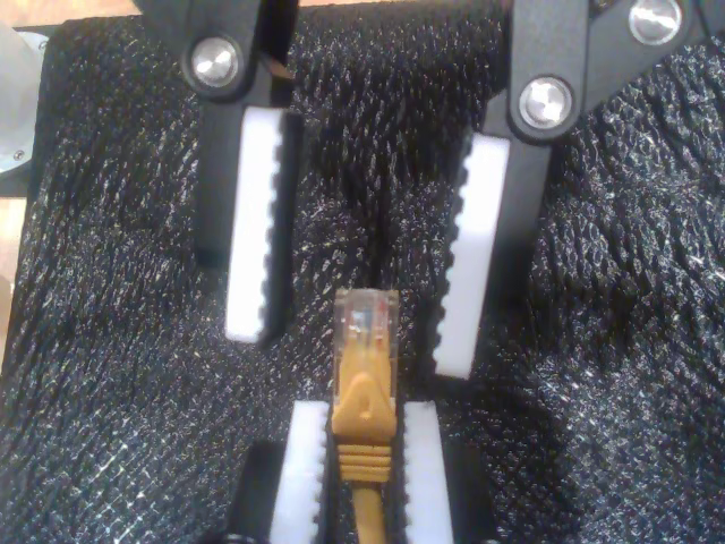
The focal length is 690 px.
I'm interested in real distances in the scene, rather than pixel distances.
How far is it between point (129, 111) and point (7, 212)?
0.359ft

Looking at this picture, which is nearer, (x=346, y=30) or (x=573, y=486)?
(x=573, y=486)

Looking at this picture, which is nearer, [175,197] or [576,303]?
[576,303]

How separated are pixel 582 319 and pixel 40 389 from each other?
1.011 ft

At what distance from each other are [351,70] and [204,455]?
9.21 inches

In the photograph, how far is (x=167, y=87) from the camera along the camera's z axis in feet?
1.403

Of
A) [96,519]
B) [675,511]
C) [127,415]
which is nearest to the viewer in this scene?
[96,519]

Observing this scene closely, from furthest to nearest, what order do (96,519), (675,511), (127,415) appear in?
(127,415), (675,511), (96,519)

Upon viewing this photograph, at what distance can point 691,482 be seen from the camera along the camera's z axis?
1.099 feet

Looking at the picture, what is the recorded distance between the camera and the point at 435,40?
40.5 centimetres

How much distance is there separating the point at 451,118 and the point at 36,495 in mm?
315

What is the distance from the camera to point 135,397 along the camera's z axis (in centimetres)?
39.1

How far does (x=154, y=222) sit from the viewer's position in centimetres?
41.0

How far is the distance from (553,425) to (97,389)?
9.94 inches

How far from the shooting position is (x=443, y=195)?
384mm

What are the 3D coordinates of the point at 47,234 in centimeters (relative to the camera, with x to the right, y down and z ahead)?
(-19.7, -2.2, 42.4)

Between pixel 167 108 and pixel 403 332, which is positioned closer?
pixel 403 332

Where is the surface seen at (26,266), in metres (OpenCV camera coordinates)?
(-0.209, -0.002, 0.422)

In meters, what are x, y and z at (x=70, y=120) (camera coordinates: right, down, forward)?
(-0.188, -0.093, 0.436)

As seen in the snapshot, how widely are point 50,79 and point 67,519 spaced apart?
0.270 metres

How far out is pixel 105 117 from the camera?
43.2cm

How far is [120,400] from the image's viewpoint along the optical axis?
39.3 centimetres

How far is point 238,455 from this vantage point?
37.1 cm
